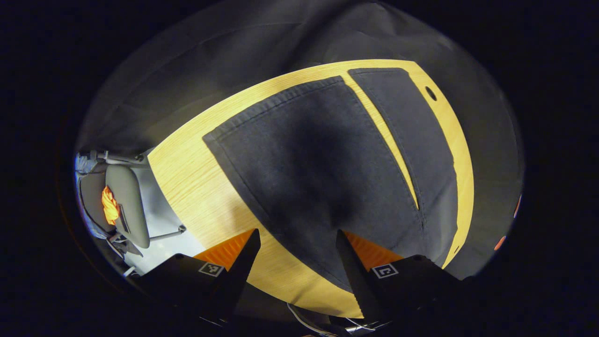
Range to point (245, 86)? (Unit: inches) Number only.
24
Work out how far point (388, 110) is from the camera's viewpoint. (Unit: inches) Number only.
8
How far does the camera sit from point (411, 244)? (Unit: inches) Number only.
8
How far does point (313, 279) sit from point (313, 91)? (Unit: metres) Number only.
0.32
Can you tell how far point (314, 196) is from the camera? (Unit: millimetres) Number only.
178
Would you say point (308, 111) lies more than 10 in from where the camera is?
No
